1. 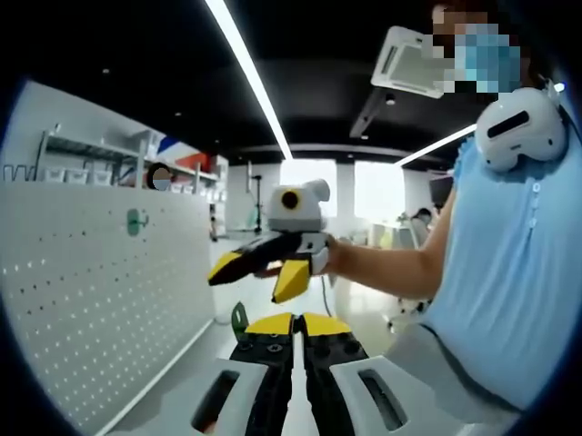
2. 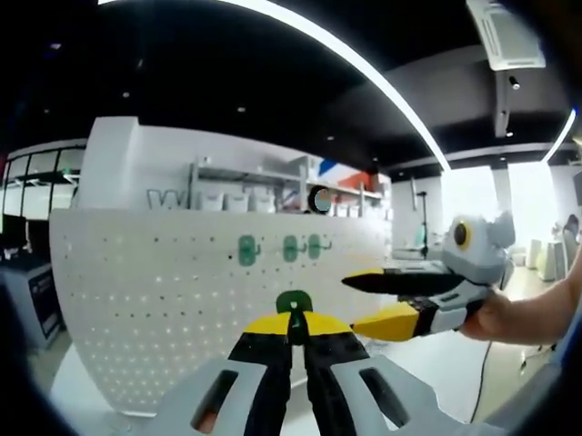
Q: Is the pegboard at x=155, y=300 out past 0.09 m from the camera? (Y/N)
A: Y
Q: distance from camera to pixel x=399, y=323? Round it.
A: 0.1 m
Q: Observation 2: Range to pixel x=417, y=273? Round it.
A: 0.2 m
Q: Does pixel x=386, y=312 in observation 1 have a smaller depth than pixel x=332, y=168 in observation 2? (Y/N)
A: Y
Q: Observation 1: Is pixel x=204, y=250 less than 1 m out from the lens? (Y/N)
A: Y
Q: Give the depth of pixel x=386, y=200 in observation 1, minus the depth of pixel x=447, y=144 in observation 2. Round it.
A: 2.1 m
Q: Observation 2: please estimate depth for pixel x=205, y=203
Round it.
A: 1.9 m
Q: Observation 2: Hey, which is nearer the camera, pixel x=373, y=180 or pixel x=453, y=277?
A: pixel x=453, y=277
